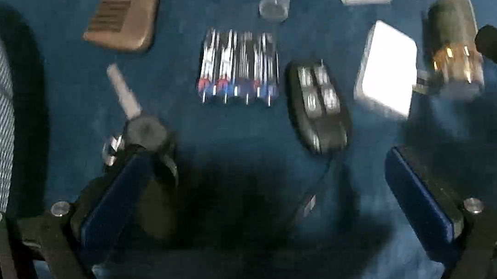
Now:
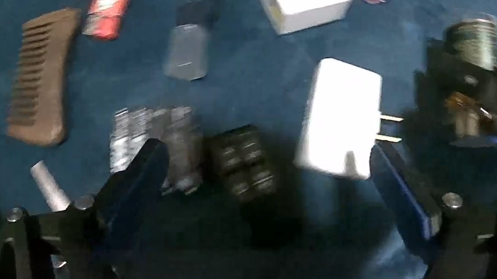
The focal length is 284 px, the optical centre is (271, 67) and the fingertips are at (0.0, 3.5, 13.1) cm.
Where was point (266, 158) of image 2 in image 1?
[333, 85]
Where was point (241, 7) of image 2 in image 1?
out of view
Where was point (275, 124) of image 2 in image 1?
[338, 64]
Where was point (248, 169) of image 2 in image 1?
[320, 90]
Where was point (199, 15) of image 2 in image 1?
out of view
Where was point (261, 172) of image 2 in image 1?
[330, 94]
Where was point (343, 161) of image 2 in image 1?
[389, 99]
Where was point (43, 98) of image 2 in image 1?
[133, 11]
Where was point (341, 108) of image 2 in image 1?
[388, 60]
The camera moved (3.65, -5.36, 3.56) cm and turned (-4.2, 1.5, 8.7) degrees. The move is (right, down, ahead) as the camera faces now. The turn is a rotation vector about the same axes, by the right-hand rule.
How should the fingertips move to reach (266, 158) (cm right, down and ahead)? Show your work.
In image 1: (333, 85)
Lens distortion: small
With the camera's turn undone = (333, 85) rotated by (4.2, -1.5, -8.7) degrees = (326, 55)
Shift in y = 55 - 158 = -103 px
Pixels from centre = 55 - 67 = -12 px
Depth = (focal length × move down - pixels from centre × move ahead) / shift = (284 × (-5.36) - (-12) × 3.56) / (-103) = (-1522.24 - (-42.72)) / (-103) = -1479.52 / (-103) = 14.4 cm
Right of the camera ≈ -0.2 cm
Down from the camera ≈ 4.8 cm
Offset = (right, down, depth) - fingertips = (-0.2, 4.8, 14.4) - (0.0, 3.5, 13.1) = (-0.2, 1.3, 1.3) cm
Between the fingers? maybe
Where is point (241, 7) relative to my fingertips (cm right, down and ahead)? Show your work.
In image 1: out of view, so can't triangulate
Depth by eye ≈ 18.3 cm
Right of the camera = (x - centre x) × depth / focal length = (241 - 271) × 18.3 / 284 = -1.9 cm
Down from the camera = (y - centre y) × depth / focal length = (7 - 67) × 18.3 / 284 = -3.9 cm
Offset = (right, down, depth) - fingertips = (-1.9, -3.9, 18.3) - (0.0, 3.5, 13.1) = (-1.9, -7.4, 5.2) cm
Between the fingers? no
